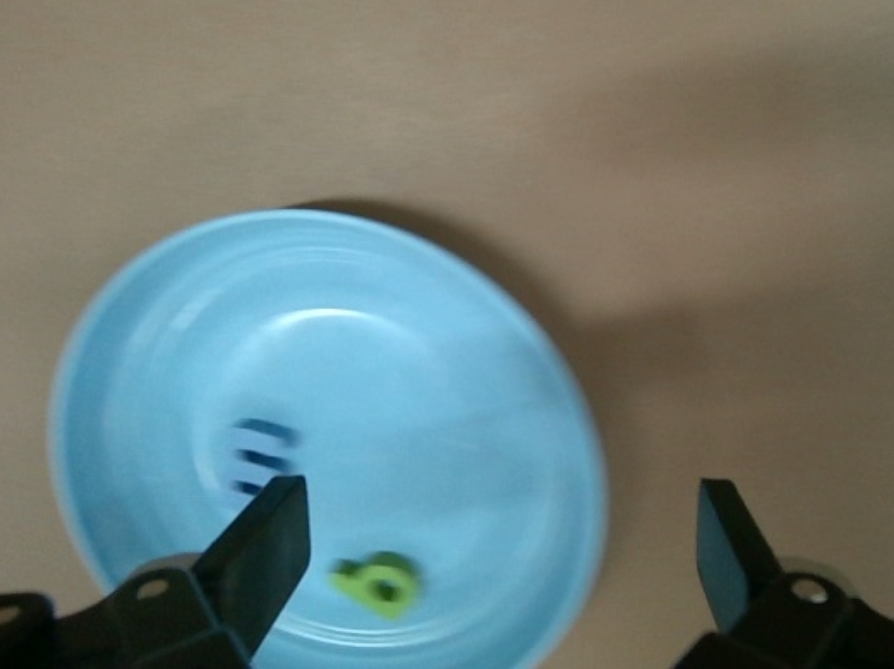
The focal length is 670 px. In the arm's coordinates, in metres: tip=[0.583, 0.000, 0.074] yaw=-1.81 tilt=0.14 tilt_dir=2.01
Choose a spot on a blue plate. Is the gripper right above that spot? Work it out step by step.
Blue plate: at (320, 343)
Where the gripper would land: (536, 409)
Offset right in the image ≈ -0.079 m
Offset up in the image ≈ 0.020 m
Image right, in the arm's axes = (cos(yaw), sin(yaw)) = (cos(-1.81), sin(-1.81)) = (-0.237, -0.972)
Image up, in the arm's axes = (-sin(yaw), cos(yaw)) = (0.972, -0.237)
Move = offset right * image right + offset up * image up = -0.079 * (-0.237, -0.972) + 0.020 * (0.972, -0.237) = (0.038, 0.072) m
Target = tip + move = (0.583, 0.000) + (0.038, 0.072) = (0.621, 0.072) m
Length of the move = sqrt(0.038^2 + 0.072^2) = 0.081 m
Lined up (within 0.02 m)? 0.081 >= 0.02, so no
